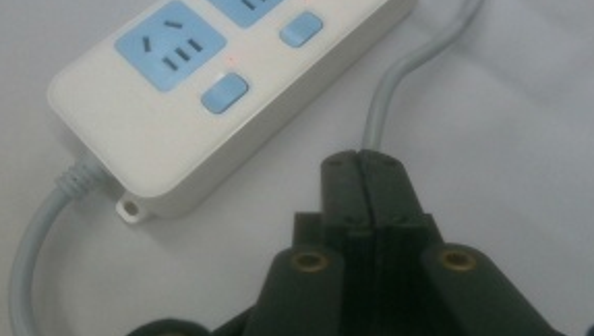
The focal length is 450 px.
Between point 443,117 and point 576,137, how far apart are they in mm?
61

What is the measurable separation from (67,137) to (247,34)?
9.2cm

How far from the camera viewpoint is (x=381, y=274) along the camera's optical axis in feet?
0.27

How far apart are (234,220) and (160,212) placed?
0.03 metres

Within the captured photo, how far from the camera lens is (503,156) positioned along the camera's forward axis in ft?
0.64

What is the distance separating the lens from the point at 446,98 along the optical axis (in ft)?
0.67

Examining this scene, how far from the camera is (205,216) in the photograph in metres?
0.19

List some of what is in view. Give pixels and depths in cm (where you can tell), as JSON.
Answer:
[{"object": "cable", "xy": [394, 75]}, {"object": "strip", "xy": [243, 54], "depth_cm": 18.0}]

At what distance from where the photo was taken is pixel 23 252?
0.17m

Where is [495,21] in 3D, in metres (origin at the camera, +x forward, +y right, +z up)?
(0.221, 0.101, 0.074)

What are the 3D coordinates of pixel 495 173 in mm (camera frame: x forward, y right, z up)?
(192, 87, -2)

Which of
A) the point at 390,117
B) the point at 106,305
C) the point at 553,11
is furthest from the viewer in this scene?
the point at 553,11

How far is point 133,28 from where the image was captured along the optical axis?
18.6cm

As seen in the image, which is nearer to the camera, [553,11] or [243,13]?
[243,13]

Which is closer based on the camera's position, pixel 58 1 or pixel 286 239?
pixel 286 239

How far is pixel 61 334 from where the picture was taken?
0.17 meters

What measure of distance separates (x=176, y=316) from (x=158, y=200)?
46mm

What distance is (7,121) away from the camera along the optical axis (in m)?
0.20
